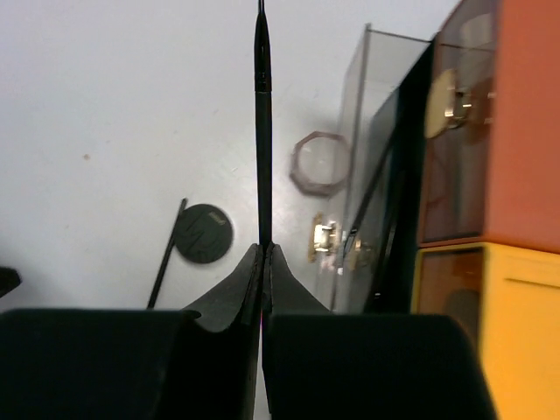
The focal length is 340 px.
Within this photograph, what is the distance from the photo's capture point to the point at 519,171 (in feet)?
0.531

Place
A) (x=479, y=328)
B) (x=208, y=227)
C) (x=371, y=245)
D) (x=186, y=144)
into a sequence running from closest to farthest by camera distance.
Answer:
(x=479, y=328)
(x=371, y=245)
(x=208, y=227)
(x=186, y=144)

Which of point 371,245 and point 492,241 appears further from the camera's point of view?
point 371,245

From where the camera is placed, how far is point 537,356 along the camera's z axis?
0.490 feet

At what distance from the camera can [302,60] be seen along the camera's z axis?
0.417 m

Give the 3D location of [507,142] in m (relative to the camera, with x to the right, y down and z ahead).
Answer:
(0.110, -0.035, 0.164)

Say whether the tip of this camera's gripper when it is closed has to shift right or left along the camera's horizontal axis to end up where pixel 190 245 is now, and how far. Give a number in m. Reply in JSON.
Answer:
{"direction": "left", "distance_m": 0.085}

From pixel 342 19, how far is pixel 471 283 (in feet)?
1.267

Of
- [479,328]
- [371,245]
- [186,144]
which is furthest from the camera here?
[186,144]

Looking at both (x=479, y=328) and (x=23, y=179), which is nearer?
(x=479, y=328)

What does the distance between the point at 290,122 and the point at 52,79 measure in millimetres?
279

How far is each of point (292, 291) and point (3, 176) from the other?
0.420m

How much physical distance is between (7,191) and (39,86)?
4.93 inches

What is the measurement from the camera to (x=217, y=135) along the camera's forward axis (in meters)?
0.396

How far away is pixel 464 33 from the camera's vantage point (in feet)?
0.693

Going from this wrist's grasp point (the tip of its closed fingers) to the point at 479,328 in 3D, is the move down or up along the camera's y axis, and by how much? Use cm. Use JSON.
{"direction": "down", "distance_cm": 3.4}

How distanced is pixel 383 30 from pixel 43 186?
446 mm

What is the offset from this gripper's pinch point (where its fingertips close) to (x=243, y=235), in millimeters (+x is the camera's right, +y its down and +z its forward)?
(-34, 6, 231)

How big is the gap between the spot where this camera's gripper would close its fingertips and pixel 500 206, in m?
0.111

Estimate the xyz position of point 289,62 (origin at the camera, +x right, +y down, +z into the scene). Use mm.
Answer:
(11, -186, 416)

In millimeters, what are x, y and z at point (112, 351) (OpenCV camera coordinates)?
(-15, 13, 31)

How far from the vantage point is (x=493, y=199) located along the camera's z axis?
15.9 cm

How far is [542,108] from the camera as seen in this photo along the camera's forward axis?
0.550ft

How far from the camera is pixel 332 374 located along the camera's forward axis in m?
0.030

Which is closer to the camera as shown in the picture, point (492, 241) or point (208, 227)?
point (492, 241)

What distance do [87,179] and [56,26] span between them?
0.191m

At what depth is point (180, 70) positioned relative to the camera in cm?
40.3
